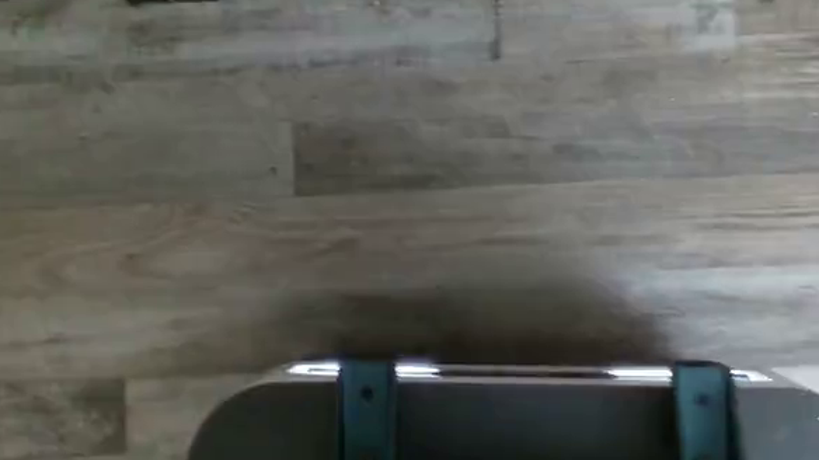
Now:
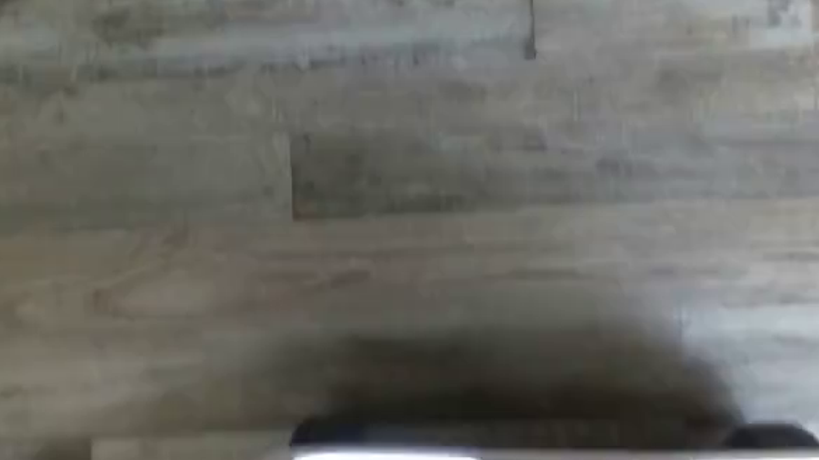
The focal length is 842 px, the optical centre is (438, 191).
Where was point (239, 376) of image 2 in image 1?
[248, 328]
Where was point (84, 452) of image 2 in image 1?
[119, 390]
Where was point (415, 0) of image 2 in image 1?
[398, 11]
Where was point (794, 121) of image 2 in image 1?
[720, 111]
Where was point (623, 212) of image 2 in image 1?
[574, 189]
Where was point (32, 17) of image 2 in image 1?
[76, 25]
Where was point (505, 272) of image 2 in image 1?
[474, 240]
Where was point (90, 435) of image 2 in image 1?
[124, 376]
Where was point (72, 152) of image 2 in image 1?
[108, 139]
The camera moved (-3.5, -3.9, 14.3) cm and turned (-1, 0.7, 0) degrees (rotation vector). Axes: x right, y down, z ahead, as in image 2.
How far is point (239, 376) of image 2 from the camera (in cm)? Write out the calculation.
Match in image 1: (248, 328)
Lens distortion: small
With the camera's turn undone = (248, 328) rotated by (1, -0.7, 0) degrees = (238, 313)
Shift in y = 313 - 376 = -63 px
Pixels from centre = 313 - 191 = 122 px
Depth = (focal length * move down - pixels from centre * move ahead) / shift = (842 * (-3.9) - 122 * 14.3) / (-63) = (-3283.8 - 1744.6) / (-63) = -5028.4 / (-63) = 79.8 cm
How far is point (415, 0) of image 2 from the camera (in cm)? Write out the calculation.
Match in image 1: (398, 11)
Lens distortion: small
With the camera's turn undone = (398, 11) rotated by (1, -0.7, 0) degrees = (388, -5)
Shift in x = 388 - 415 = -27 px
Pixels from centre = 388 - 438 = -50 px
Depth = (focal length * move right - pixels from centre * move ahead) / shift = (842 * (-3.5) - (-50) * 14.3) / (-27) = (-2947 - (-715)) / (-27) = -2232 / (-27) = 82.7 cm
